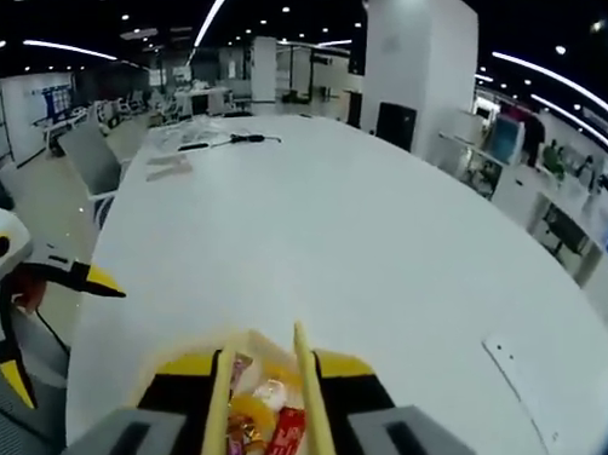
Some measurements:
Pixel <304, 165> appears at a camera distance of 0.800 metres.
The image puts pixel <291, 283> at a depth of 0.374 metres.
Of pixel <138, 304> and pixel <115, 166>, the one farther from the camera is pixel <115, 166>.
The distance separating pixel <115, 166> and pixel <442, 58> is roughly 3.092 metres.
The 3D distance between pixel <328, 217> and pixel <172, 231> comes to 0.323 metres.
